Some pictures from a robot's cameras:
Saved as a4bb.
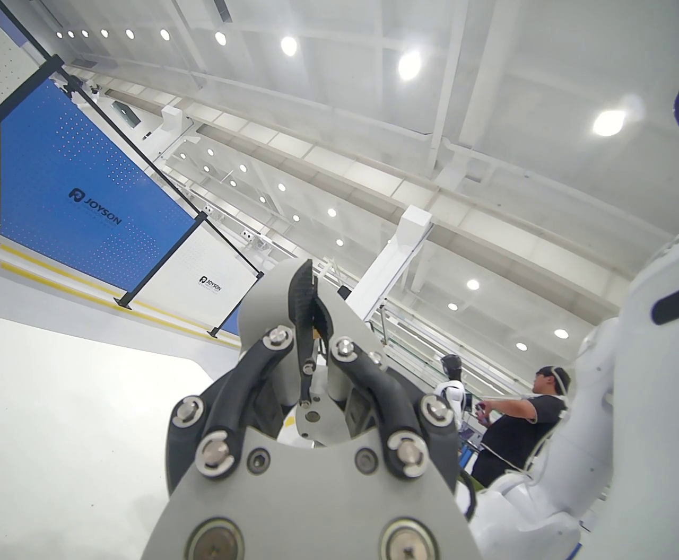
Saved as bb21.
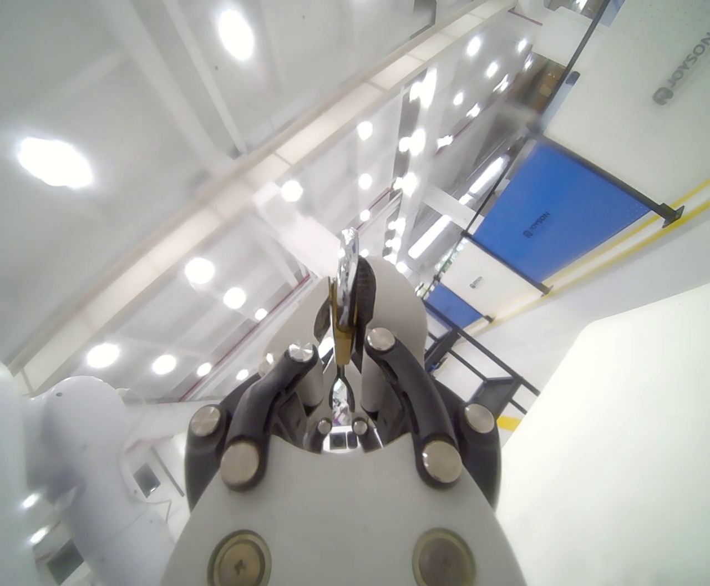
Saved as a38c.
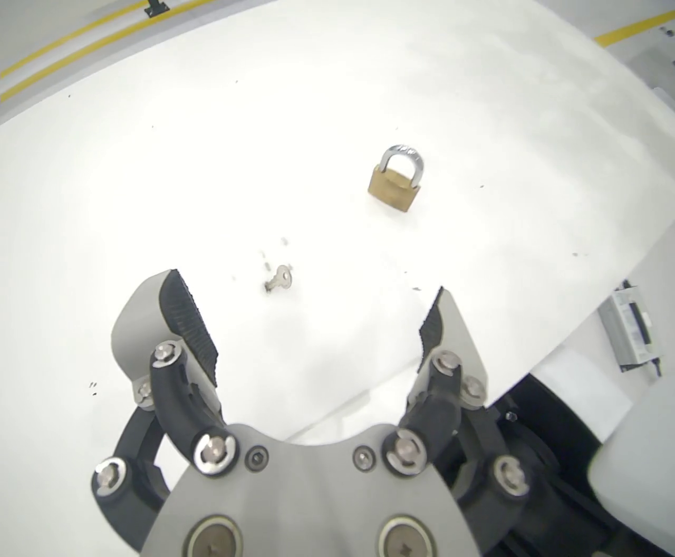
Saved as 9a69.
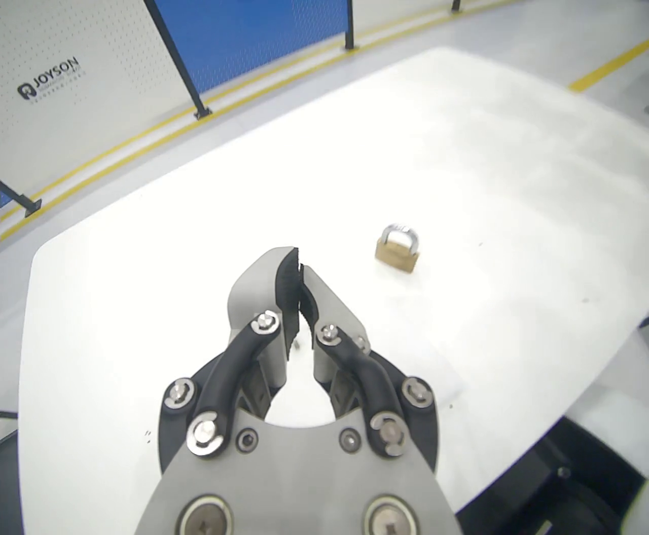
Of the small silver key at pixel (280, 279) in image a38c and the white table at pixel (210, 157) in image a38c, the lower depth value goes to the small silver key.
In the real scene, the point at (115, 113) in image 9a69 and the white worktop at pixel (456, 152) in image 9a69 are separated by 2.2 m, point to point.
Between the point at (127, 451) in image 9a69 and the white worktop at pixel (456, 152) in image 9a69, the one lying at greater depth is the white worktop at pixel (456, 152) in image 9a69.
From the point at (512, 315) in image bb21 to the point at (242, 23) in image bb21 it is 4.1 m.
